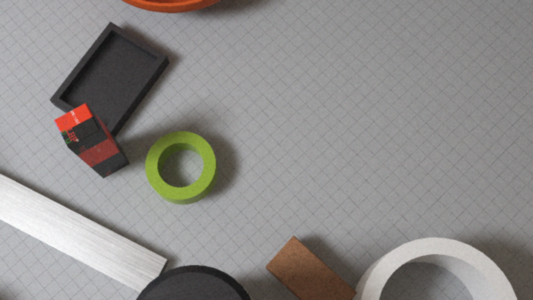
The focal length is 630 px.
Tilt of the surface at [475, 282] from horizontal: 90°
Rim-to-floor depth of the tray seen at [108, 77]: 0.008 meters
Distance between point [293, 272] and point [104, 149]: 0.146 meters
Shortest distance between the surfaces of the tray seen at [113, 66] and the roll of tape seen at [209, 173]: 0.033 meters
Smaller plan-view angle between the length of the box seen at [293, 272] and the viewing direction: 46°
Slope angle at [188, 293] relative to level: 0°
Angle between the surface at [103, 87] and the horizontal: 0°
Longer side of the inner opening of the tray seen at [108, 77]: 0.064 meters
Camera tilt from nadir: 16°
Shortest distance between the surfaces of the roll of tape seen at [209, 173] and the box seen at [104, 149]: 0.015 meters
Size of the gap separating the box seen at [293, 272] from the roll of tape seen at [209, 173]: 0.066 meters
